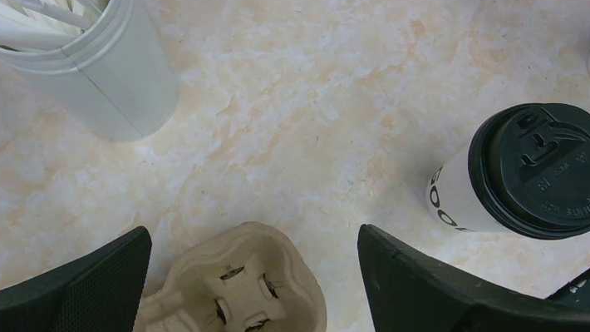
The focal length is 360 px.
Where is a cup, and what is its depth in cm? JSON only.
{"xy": [518, 183], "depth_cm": 21.8}
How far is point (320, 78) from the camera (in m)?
0.365
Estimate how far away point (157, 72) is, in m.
0.301
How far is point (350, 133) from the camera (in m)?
0.352
